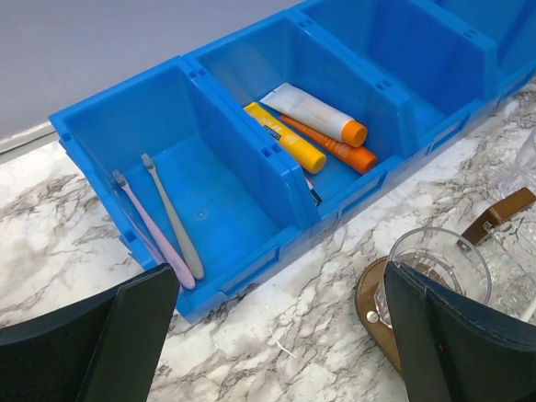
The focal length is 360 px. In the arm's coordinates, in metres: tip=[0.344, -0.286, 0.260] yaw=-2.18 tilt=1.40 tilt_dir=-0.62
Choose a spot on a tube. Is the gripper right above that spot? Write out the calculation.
Tube: pixel (287, 98)
Going straight down, the gripper lands at: (281, 365)
Offset right in the picture ≈ 0.004 m
Offset up in the picture ≈ 0.340 m
Picture right, in the arm's axes = (cos(yaw), sin(yaw)) = (cos(-2.18), sin(-2.18)) = (-0.572, -0.820)
Picture up, in the arm's axes = (-sin(yaw), cos(yaw)) = (0.820, -0.572)
Move = offset right * picture right + offset up * picture up = 0.004 * (-0.572, -0.820) + 0.340 * (0.820, -0.572) = (0.277, -0.198) m
Goal = tip + move = (0.344, -0.286) + (0.277, -0.198) = (0.621, -0.484) m
Length of the move = sqrt(0.277^2 + (-0.198)^2) = 0.340 m
Lined up (within 0.02 m)? 0.340 >= 0.02, so no
